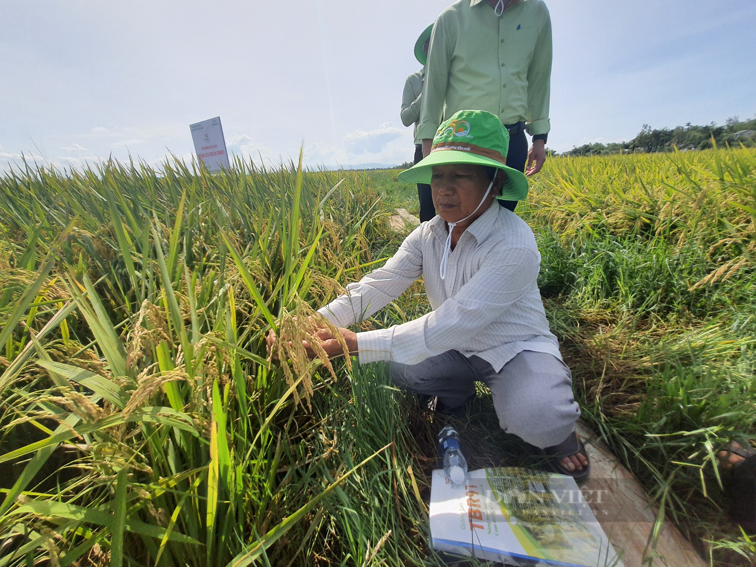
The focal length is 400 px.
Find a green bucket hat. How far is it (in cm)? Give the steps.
Position in the image: (472, 149)
Edges: (433, 143), (524, 174)
Apparent size = √((524 − 433)² + (174 − 143)²) = 96 px
Actual size ≈ 26.9 cm
Distance = focal length × actual size / apparent size = 400 × 26.9 / 96 = 112.1 cm
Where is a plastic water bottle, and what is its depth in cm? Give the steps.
Position in the image: (452, 455)
Edges: (445, 427), (459, 484)
Apparent size = √((459 − 445)² + (484 − 427)²) = 59 px
Actual size ≈ 15.4 cm
Distance = focal length × actual size / apparent size = 400 × 15.4 / 59 = 104.4 cm
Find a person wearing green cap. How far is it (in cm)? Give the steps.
Position in the image: (467, 298)
Edges: (437, 131), (555, 470)
Apparent size = √((555 − 437)² + (470 − 131)²) = 359 px
Actual size ≈ 101.8 cm
Distance = focal length × actual size / apparent size = 400 × 101.8 / 359 = 113.4 cm
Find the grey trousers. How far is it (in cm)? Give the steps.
Position in the image: (510, 388)
Edges: (392, 363), (578, 409)
Apparent size = √((578 − 392)² + (409 − 363)²) = 192 px
Actual size ≈ 53.4 cm
Distance = focal length × actual size / apparent size = 400 × 53.4 / 192 = 111.2 cm
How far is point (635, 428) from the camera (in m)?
1.096
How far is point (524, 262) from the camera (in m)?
1.070
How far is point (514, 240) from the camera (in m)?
1.081
